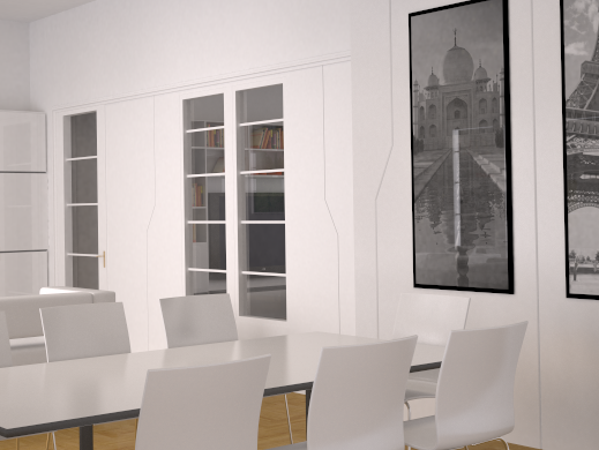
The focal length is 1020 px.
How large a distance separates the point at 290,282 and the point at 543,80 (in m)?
2.75

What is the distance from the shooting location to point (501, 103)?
610 cm

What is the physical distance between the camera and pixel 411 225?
6688 mm

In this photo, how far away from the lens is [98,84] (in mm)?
9984

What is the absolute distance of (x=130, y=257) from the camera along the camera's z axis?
9.59 meters

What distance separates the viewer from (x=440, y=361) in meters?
4.53

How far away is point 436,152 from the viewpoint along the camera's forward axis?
649 centimetres

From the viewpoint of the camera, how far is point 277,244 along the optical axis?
316 inches

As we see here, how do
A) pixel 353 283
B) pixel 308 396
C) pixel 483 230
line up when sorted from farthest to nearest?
pixel 353 283, pixel 483 230, pixel 308 396

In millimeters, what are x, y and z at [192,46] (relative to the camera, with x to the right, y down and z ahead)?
(-928, -1542, 8770)

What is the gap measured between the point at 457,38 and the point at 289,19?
6.08 feet

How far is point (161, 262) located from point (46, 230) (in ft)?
7.19

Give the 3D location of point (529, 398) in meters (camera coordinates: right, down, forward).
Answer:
(1.33, 1.00, 6.04)

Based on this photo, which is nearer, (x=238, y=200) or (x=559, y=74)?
(x=559, y=74)

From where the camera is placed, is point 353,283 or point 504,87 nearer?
point 504,87

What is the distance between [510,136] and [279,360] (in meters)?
2.28

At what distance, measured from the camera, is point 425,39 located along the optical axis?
21.4 feet

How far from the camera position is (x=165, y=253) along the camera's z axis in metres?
9.14

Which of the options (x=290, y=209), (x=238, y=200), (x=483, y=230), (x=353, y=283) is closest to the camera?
(x=483, y=230)

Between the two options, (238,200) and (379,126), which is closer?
(379,126)

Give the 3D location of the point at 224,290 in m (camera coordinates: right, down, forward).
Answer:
(-0.63, 0.54, 8.57)

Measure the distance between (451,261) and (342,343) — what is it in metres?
1.50

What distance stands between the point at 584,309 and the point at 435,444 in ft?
6.73
